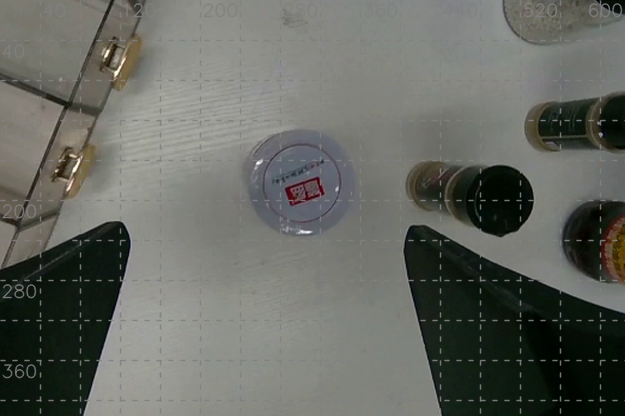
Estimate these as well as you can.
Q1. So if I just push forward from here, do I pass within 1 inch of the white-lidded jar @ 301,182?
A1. No

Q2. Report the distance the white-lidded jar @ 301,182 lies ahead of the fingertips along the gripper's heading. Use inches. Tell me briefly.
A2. About 3.3 inches.

